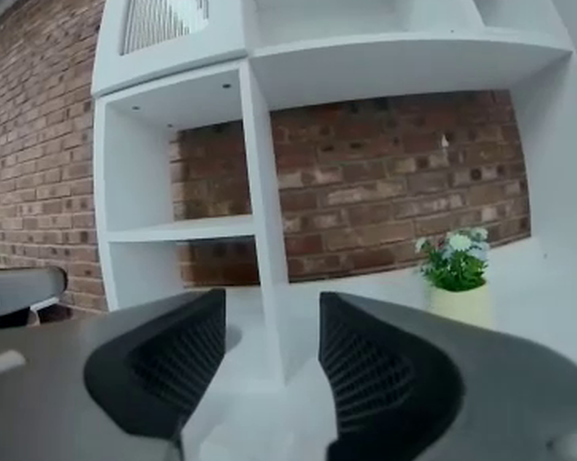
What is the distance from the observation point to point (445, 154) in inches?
22.88

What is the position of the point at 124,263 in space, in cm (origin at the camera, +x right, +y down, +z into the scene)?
(-28.5, 6.9, 37.9)

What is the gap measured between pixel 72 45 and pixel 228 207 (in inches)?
38.43

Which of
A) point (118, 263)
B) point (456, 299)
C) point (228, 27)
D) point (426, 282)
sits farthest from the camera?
point (426, 282)

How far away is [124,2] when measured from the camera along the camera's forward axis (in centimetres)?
26.3

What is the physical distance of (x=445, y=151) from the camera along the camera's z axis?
580mm

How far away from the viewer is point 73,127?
620 mm

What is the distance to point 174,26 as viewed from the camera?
0.274m

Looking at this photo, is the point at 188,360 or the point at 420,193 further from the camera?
the point at 420,193

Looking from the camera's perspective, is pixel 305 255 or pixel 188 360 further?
pixel 305 255

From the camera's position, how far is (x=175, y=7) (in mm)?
269

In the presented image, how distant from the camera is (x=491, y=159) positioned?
22.64 inches

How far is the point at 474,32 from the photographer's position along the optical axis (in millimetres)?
254

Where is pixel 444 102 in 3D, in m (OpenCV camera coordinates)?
(0.456, -0.343, 0.556)

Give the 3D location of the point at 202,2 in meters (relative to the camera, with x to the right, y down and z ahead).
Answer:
(-0.140, -0.364, 0.264)

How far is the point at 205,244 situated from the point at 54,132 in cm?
75.8

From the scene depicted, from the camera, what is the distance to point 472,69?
35.6 cm

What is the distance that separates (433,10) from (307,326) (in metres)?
0.723

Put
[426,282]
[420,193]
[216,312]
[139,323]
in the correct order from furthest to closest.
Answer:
[420,193]
[426,282]
[216,312]
[139,323]

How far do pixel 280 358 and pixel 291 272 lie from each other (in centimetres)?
31.6

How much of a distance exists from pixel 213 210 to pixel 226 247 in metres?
0.105

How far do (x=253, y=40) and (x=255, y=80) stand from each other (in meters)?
0.085

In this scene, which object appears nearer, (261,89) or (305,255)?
(261,89)
